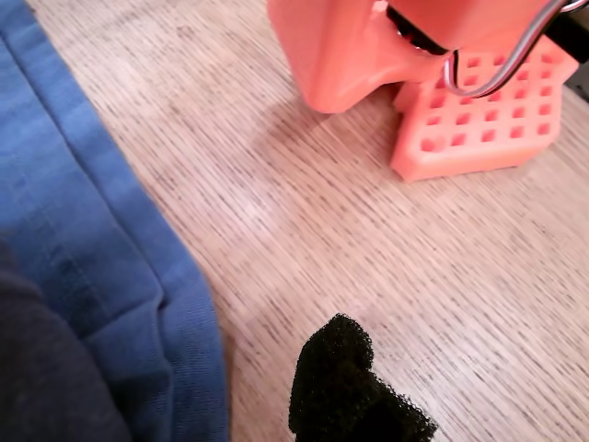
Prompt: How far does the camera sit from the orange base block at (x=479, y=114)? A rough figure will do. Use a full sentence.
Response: The camera sees the orange base block at (x=479, y=114) at a depth of 13 centimetres.

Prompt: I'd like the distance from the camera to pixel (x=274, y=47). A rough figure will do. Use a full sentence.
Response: The distance from the camera to pixel (x=274, y=47) is 17 centimetres.

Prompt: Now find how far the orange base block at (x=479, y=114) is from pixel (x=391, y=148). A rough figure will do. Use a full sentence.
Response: In the real scene, pixel (x=391, y=148) and the orange base block at (x=479, y=114) are separated by 4 centimetres, point to point.

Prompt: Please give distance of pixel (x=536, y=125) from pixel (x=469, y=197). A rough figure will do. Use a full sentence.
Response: In the real scene, pixel (x=536, y=125) and pixel (x=469, y=197) are separated by 4 centimetres, point to point.

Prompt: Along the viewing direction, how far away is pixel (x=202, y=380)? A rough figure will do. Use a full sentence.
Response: The camera is separated from pixel (x=202, y=380) by 11 centimetres.

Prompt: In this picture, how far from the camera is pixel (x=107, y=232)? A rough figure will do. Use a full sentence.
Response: The camera sees pixel (x=107, y=232) at a depth of 13 centimetres.

